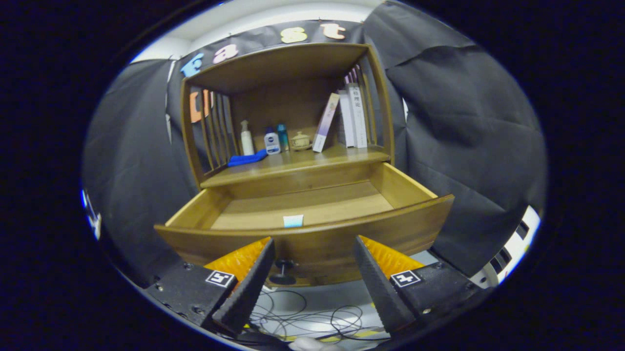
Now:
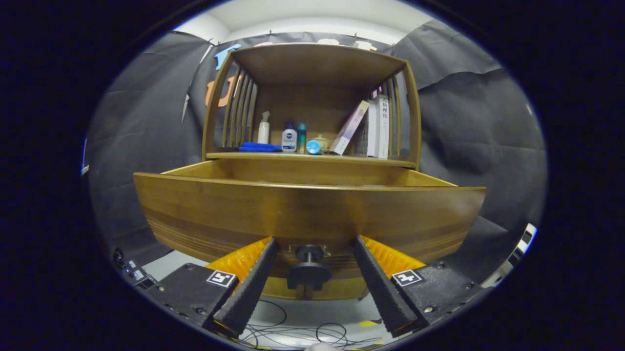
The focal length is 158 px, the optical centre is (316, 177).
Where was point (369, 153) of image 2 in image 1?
[348, 143]
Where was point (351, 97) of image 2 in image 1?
[324, 86]
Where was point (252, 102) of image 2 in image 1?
[227, 114]
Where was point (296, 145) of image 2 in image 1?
[280, 146]
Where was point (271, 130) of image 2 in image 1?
[253, 136]
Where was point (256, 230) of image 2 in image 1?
hidden
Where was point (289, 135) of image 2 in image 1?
[270, 139]
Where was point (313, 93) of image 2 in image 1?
[284, 91]
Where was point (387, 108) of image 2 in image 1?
[359, 96]
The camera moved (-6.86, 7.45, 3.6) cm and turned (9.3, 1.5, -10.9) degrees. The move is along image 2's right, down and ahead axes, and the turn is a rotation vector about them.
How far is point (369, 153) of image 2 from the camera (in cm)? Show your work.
Match in image 1: (348, 143)
Lens distortion: too large to triangulate
Depth by eye ≈ 52.9 cm
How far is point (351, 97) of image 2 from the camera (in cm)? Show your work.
Match in image 1: (324, 86)
Lens distortion: too large to triangulate
Depth by eye ≈ 64.2 cm
